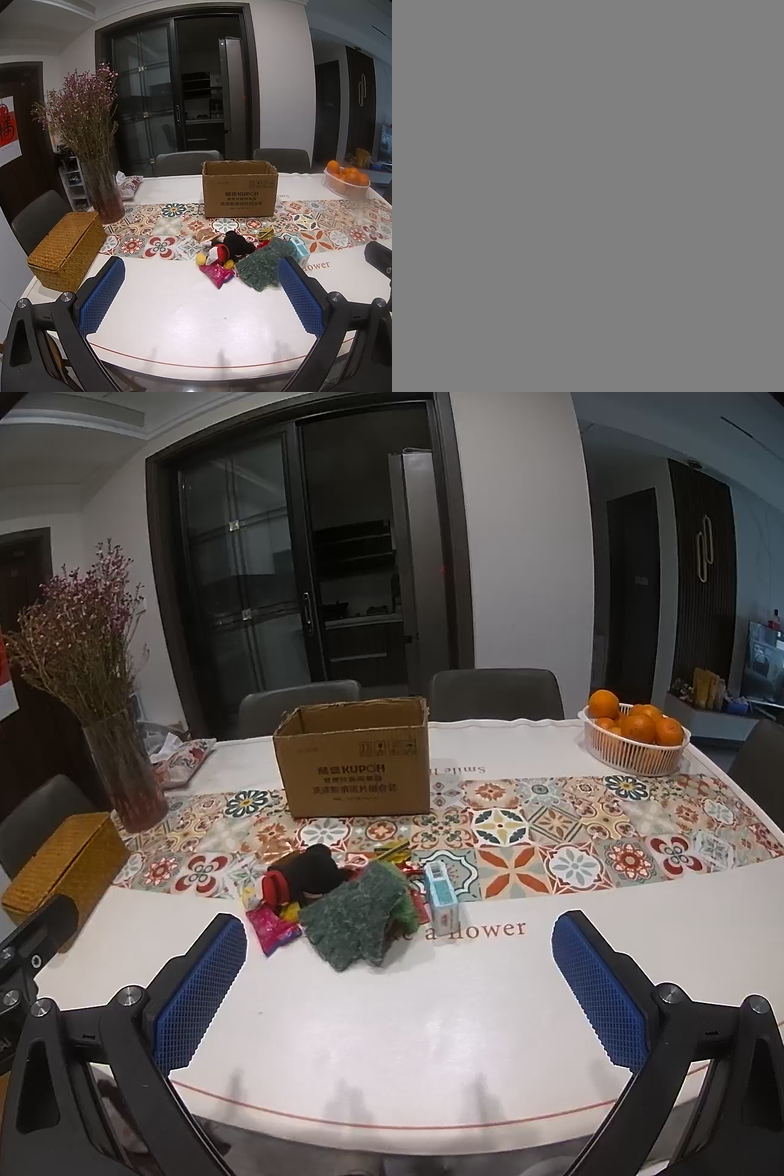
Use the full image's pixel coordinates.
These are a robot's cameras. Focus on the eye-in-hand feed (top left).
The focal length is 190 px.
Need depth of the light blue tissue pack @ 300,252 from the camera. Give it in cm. 38.3 cm.
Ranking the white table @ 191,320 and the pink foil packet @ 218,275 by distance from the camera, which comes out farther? The pink foil packet.
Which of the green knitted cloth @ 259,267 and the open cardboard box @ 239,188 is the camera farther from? The open cardboard box.
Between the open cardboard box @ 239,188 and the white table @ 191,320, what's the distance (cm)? 39.0 cm.
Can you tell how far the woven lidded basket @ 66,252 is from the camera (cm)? 36.9 cm.
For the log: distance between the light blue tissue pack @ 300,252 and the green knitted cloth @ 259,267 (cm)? 10.9 cm.
